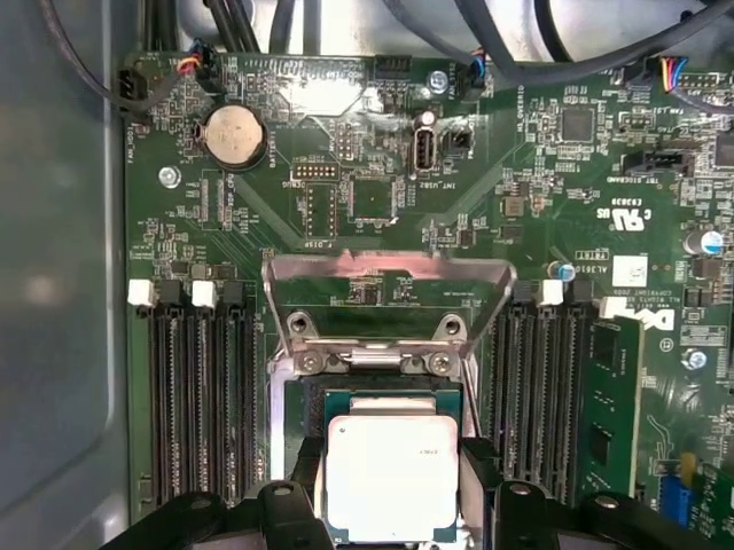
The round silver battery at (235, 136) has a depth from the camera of 15.8 cm.
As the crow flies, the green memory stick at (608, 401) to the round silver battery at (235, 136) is 15.6 cm.
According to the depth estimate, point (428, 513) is 15.0 cm from the camera.
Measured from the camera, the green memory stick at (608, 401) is 15.2 cm away.
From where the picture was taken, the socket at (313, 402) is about 16.0 cm away.
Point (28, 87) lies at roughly 11.8 cm from the camera.
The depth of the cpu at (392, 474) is 14.7 cm.
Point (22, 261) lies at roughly 11.7 cm from the camera.
